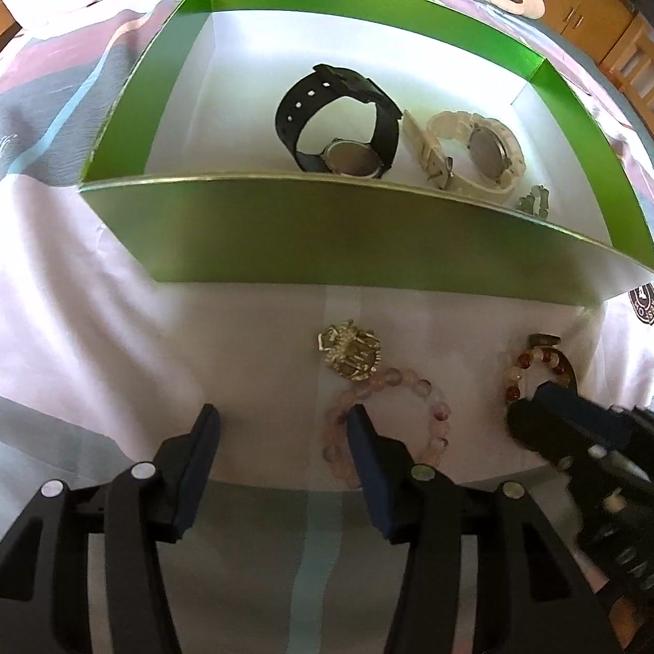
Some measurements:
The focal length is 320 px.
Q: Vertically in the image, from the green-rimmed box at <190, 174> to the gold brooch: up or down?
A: Down.
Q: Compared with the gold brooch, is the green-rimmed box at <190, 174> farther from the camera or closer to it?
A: Closer.
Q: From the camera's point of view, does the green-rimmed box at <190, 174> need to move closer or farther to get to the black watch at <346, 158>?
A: Farther.
